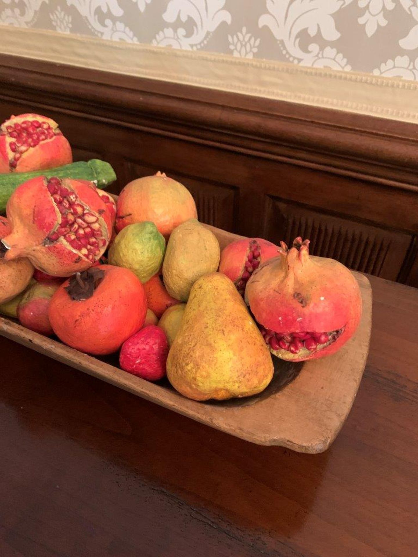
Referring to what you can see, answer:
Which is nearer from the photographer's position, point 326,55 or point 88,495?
point 88,495

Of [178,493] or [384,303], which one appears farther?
[384,303]

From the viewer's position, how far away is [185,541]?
1.16 feet

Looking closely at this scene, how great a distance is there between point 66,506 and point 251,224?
0.76 m

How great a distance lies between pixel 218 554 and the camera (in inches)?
13.7

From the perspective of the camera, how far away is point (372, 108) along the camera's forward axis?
0.73 meters

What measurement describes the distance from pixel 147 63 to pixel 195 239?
60cm

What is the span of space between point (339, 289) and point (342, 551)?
0.74 ft

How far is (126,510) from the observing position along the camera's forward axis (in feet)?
1.23

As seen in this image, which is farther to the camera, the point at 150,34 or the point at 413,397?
the point at 150,34

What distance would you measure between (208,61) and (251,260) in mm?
532

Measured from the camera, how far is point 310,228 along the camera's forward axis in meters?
0.94

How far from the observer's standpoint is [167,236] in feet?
1.73

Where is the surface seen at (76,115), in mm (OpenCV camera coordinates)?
(-340, -419, 1052)

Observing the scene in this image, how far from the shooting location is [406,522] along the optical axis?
366 millimetres

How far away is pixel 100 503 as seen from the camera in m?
0.38

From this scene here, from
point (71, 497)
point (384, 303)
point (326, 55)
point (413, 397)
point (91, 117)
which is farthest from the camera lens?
point (91, 117)

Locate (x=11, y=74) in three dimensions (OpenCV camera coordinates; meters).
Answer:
(-0.51, -0.52, 1.05)

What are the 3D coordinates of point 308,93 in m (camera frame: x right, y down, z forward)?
(0.19, -0.35, 0.77)

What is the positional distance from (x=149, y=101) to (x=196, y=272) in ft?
1.94

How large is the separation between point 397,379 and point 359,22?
0.57m

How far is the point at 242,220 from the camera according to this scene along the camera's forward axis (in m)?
1.02

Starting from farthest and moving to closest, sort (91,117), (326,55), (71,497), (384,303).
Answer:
1. (91,117)
2. (326,55)
3. (384,303)
4. (71,497)
